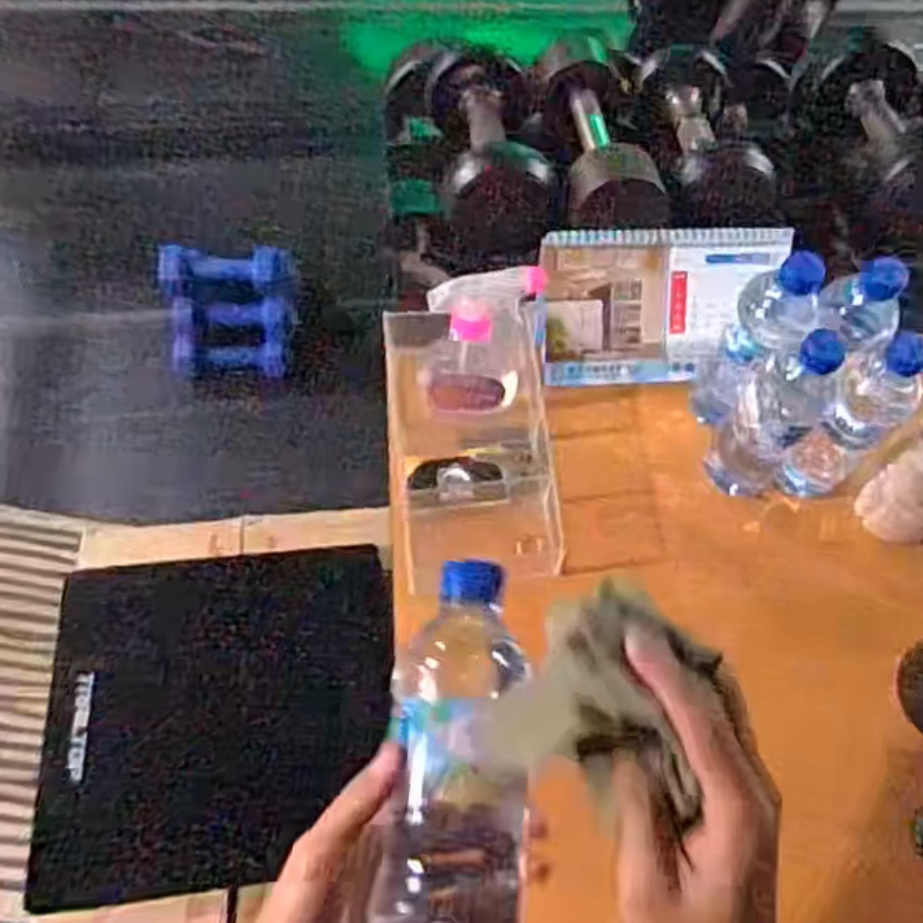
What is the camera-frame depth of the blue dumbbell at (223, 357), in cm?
177.8
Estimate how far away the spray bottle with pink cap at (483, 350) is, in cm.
74.9
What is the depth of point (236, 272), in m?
1.666
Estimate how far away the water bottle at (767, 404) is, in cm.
74.1
